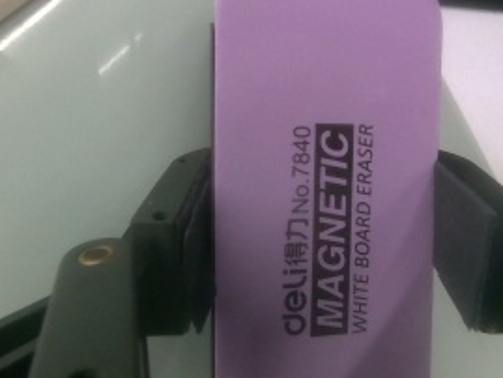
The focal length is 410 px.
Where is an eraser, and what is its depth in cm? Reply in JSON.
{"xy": [330, 36], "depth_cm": 7.9}
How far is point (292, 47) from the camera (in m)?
0.08
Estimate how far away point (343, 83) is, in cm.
7.9
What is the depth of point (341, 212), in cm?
7.8
